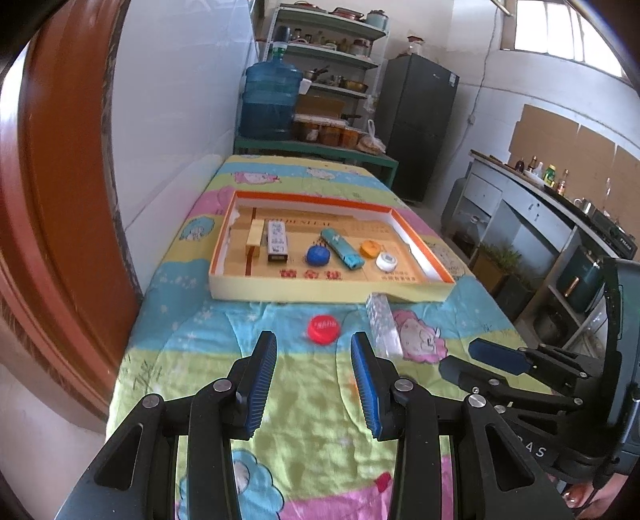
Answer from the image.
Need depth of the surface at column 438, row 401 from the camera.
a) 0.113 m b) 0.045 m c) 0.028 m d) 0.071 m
d) 0.071 m
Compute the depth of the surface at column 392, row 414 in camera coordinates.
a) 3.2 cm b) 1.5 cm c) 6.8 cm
c) 6.8 cm
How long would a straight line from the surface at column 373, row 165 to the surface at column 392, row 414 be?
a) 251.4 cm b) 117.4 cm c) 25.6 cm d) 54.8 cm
a) 251.4 cm
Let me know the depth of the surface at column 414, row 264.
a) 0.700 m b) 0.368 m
b) 0.368 m
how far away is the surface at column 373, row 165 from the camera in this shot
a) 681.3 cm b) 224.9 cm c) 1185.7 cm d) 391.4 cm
b) 224.9 cm
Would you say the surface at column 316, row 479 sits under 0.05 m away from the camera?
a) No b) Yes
a) No
